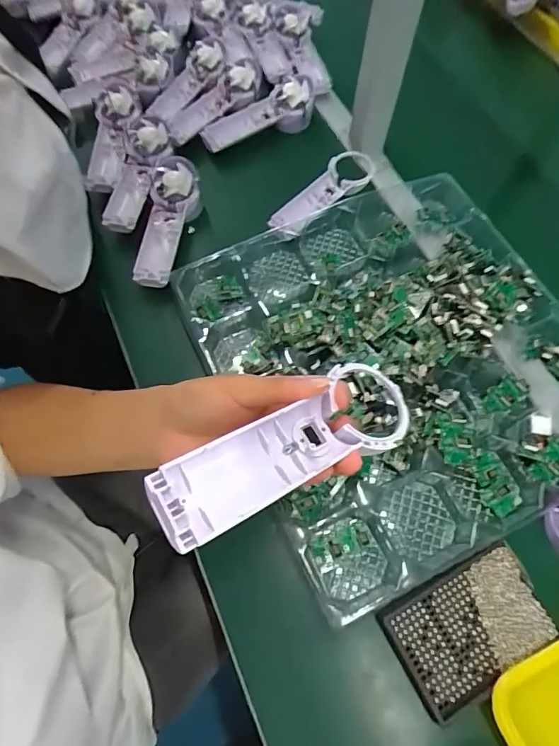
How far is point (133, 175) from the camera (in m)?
0.540
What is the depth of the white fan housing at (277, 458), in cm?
24.9
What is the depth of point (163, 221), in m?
0.511
